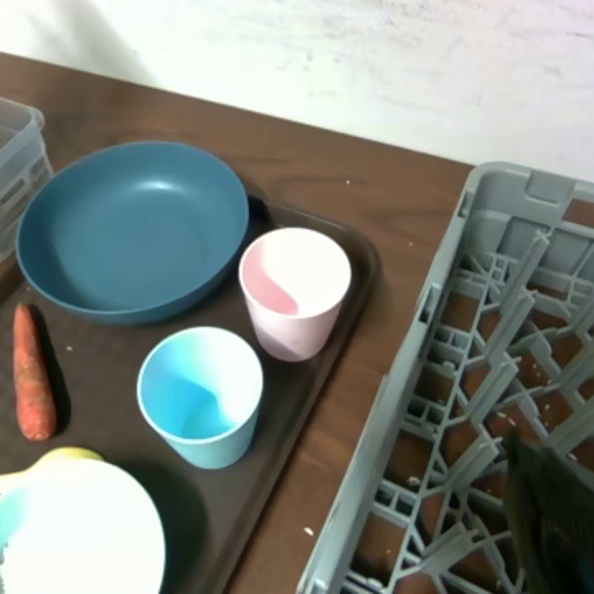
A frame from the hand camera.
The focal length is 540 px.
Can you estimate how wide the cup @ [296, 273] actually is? Probably around 72 millimeters.
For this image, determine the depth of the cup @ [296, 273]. Approximately 398 millimeters.
